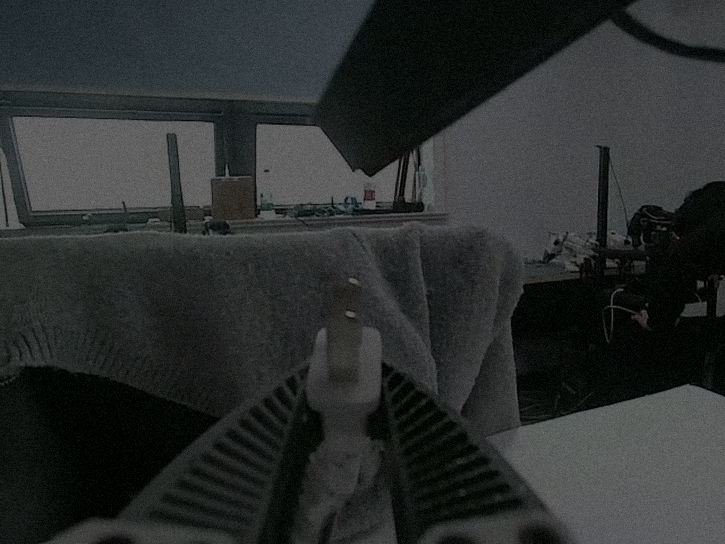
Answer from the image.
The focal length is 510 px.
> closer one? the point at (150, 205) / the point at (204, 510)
The point at (204, 510)
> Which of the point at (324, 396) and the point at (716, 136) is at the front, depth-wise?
The point at (324, 396)
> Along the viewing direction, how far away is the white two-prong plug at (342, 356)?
About 11 cm
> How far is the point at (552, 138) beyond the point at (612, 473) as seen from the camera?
About 199 cm
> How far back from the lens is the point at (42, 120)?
About 199 cm
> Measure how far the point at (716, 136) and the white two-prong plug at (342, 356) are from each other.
About 246 cm
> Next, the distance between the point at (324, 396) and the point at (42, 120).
About 229 cm
